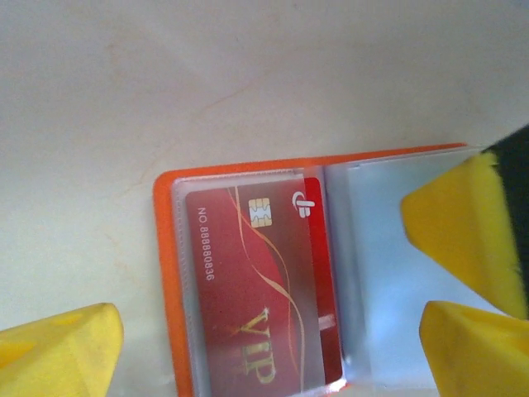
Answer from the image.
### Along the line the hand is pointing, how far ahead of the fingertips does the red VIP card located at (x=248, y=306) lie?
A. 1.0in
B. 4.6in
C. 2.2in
A. 1.0in

